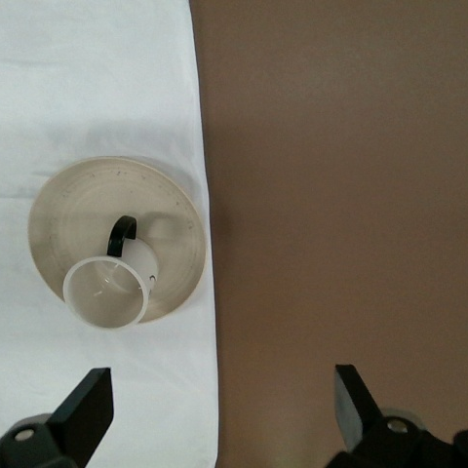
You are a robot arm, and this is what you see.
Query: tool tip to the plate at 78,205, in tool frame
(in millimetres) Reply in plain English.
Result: I'd say 206 millimetres left, 61 millimetres up and 331 millimetres forward.
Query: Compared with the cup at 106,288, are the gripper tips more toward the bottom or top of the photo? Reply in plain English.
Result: The gripper tips are nearer the bottom of the photo than the cup at 106,288.
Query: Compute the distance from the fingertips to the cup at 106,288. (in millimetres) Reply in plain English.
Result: Around 393 millimetres, I'd say.
